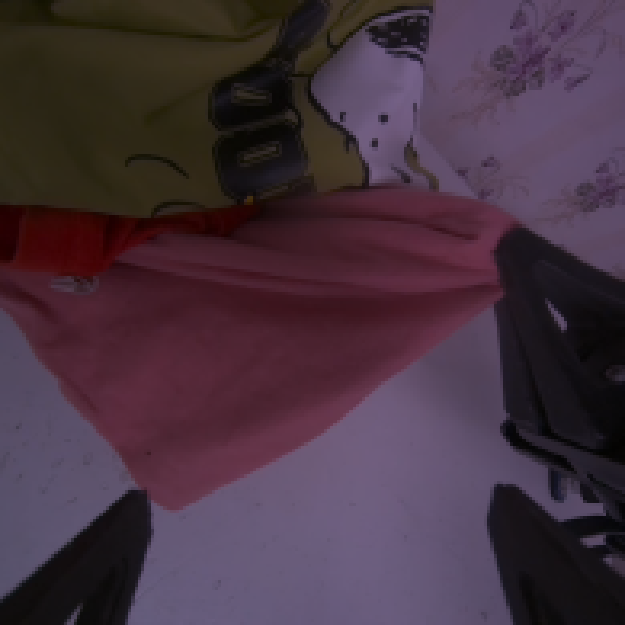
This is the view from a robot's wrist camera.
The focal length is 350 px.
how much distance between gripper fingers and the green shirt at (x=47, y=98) about 18.9 centimeters
